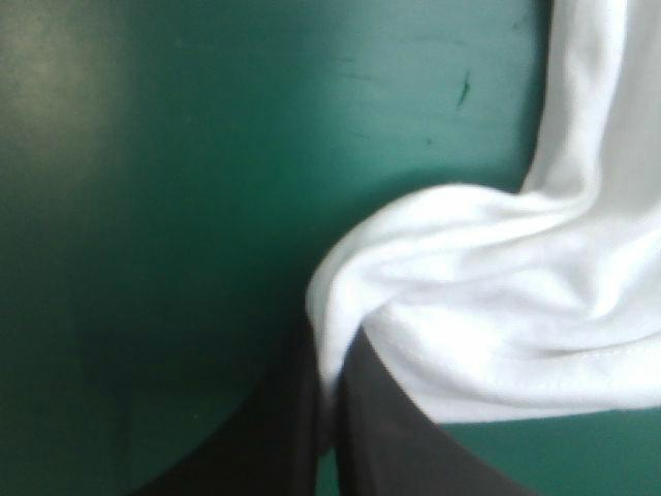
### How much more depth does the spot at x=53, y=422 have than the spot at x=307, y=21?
29 millimeters.

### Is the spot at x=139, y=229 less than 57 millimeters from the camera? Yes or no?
No.

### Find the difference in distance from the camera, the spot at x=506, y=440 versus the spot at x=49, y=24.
44 millimeters.

